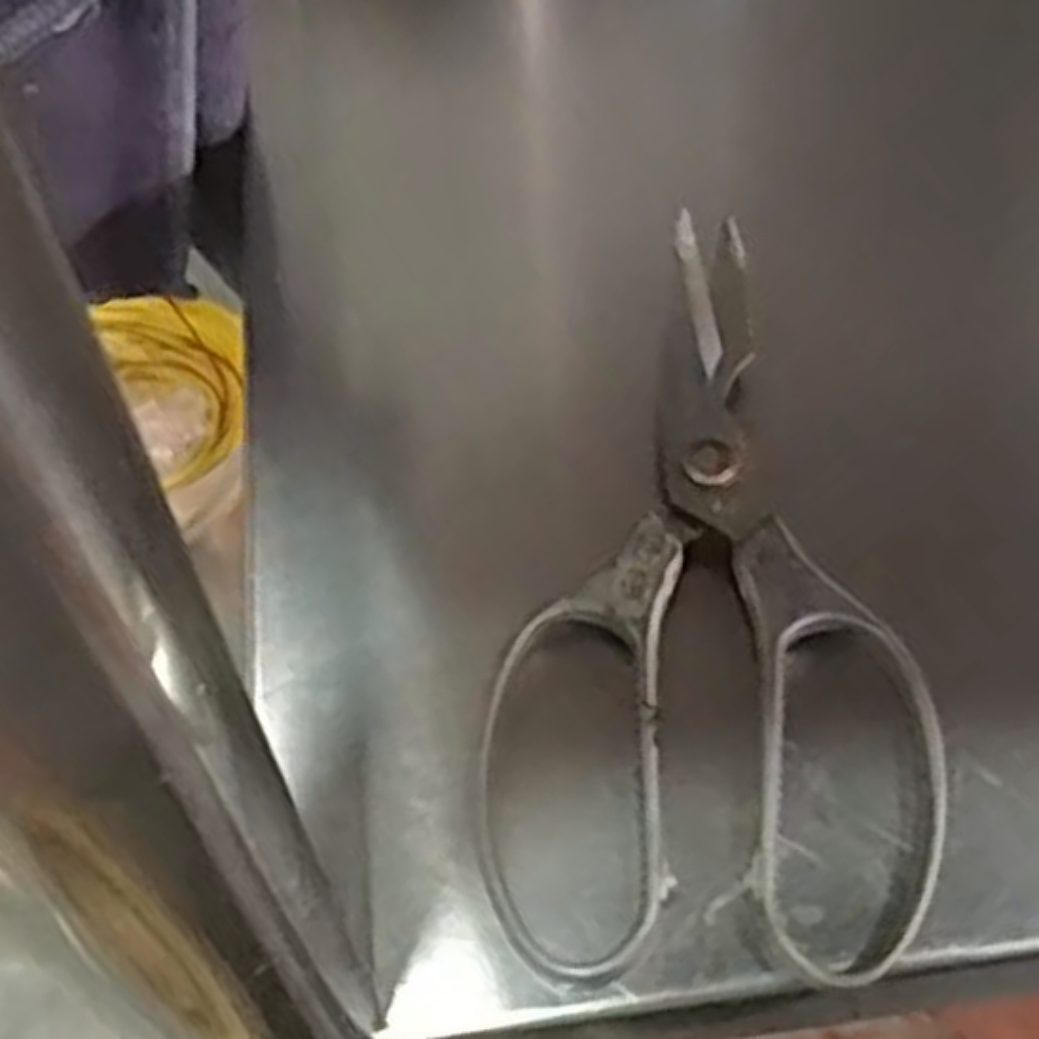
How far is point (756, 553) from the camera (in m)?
0.30
